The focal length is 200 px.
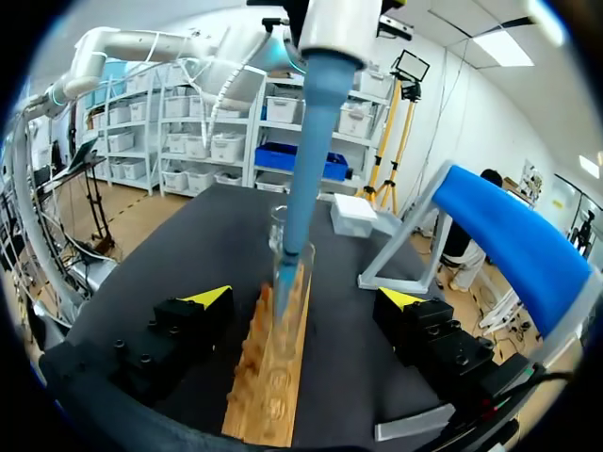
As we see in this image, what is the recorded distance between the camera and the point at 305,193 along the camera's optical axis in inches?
2.99

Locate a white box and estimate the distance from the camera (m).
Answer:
(353,215), 0.491 m

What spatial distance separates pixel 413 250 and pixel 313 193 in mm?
534

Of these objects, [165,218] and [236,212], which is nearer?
[236,212]

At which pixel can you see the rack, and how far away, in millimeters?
[274,378], 128 millimeters

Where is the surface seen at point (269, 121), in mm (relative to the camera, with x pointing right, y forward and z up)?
(-321, 1614, 883)

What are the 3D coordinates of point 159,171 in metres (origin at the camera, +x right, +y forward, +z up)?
(-1.750, 1.865, 0.581)

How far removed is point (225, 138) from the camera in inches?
65.63

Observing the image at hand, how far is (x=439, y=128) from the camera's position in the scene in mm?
1903

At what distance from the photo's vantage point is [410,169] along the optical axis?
2.192 metres

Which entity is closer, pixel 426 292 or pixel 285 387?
pixel 285 387

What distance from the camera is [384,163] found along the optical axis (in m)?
2.164

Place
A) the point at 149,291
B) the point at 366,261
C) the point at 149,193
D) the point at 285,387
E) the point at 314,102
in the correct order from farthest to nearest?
the point at 149,193, the point at 366,261, the point at 149,291, the point at 285,387, the point at 314,102

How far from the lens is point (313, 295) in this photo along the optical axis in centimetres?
32.7

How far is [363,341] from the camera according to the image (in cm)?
25.4

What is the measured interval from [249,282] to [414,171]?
97.78 inches

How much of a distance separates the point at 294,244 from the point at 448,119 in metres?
2.848

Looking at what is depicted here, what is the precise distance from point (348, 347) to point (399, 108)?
94.72 inches

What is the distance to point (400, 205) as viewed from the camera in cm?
242.4

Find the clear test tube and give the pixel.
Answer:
(294, 283)
